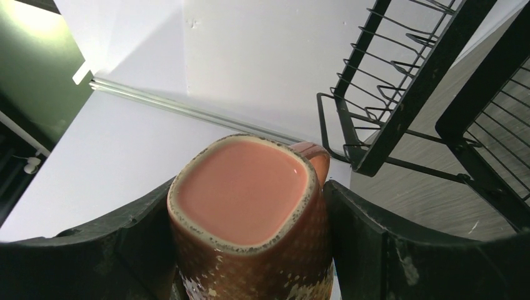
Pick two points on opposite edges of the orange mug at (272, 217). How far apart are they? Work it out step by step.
True size ≈ 6.0 cm
Edges: (170, 217), (327, 217)
Size in pixels = 327 - 170 = 157 px
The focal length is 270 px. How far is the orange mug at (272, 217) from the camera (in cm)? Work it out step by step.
Distance = focal length · true size / size in pixels = 270 · 6.0 / 157 = 10.3 cm
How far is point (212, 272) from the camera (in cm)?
9.7
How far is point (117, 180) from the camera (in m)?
0.813
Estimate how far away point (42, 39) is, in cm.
168.7
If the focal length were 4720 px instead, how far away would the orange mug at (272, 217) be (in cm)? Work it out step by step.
Distance = focal length · true size / size in pixels = 4720 · 6.0 / 157 = 180.4 cm
